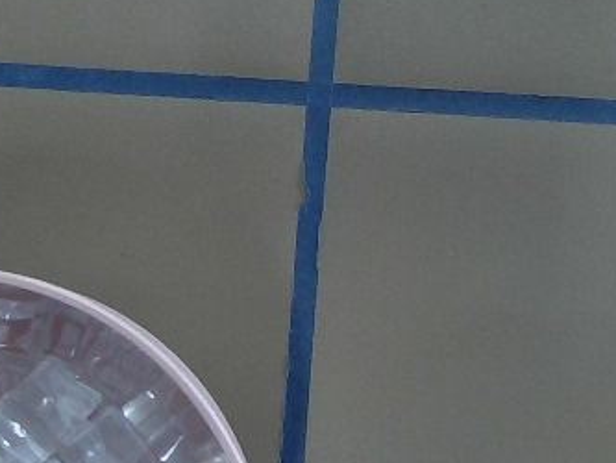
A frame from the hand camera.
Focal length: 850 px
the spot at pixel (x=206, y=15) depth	348mm.
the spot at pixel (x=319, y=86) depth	346mm.
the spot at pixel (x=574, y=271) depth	343mm.
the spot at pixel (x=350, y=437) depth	351mm.
